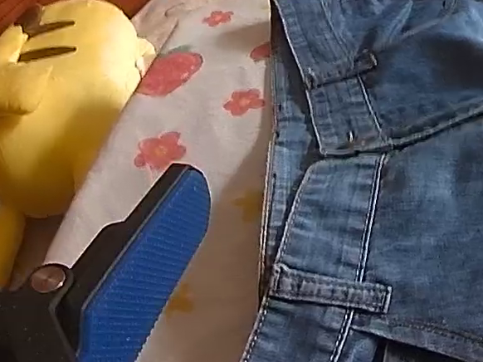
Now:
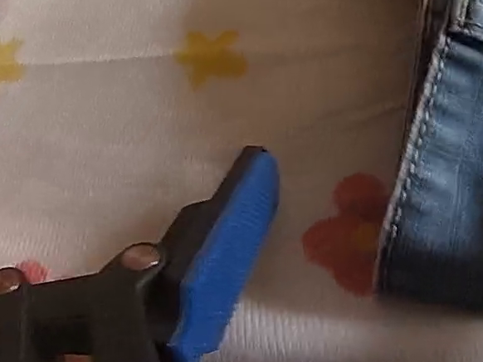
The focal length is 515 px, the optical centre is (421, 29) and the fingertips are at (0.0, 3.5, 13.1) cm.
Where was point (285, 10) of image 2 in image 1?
[217, 270]
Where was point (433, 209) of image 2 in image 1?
out of view
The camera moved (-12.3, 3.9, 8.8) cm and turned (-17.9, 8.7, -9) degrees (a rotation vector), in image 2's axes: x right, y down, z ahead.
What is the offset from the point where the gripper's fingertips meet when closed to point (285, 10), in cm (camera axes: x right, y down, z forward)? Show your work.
Match in image 1: (217, 270)
Lens distortion: too large to triangulate
Depth ≈ 16.7 cm
Right of the camera = (x - centre x) * depth / focal length = (285 - 421) * 16.7 / 515 = -4.4 cm
Down from the camera = (y - centre y) * depth / focal length = (10 - 29) * 16.7 / 515 = -0.6 cm
From the fingertips = (right, down, depth) - fingertips = (-4.4, -0.6, 16.7) - (0.0, 3.5, 13.1) = (-4.4, -4.1, 3.6) cm
Would the fingertips close on that exact spot? no
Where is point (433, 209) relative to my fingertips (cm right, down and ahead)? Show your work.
Match in image 1: out of view, so can't triangulate
Depth ≈ 10.8 cm
Right of the camera = (x - centre x) * depth / focal length = (433 - 421) * 10.8 / 515 = 0.3 cm
Down from the camera = (y - centre y) * depth / focal length = (209 - 29) * 10.8 / 515 = 3.8 cm
From the fingertips = (right, down, depth) - fingertips = (0.3, 3.8, 10.8) - (0.0, 3.5, 13.1) = (0.3, 0.3, -2.3) cm
Would the fingertips close on that exact spot? yes
